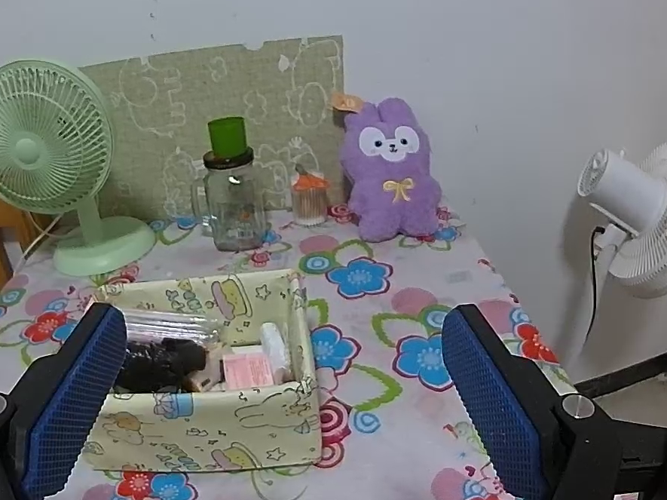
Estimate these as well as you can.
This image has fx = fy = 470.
To end up at the box at (263, 426), should the purple plush rabbit be nudged left or right? Format: JSON
Answer:
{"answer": "left"}
In the frame, is the white fan at (665, 204) to the right or to the left of the green fan at (41, 140)? Format: JSON
Answer:
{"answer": "right"}
In the image, should the purple plush rabbit move up or down to reach the box at (263, 426)? Format: JSON
Answer:
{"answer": "down"}
